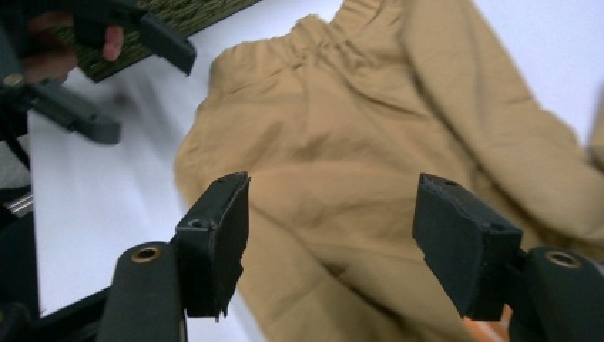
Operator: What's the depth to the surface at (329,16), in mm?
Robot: 295
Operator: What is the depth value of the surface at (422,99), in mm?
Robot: 183
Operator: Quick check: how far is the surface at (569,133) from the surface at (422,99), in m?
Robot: 0.083
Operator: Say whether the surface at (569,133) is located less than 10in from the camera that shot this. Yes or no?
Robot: Yes
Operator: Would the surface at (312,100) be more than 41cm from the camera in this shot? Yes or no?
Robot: No
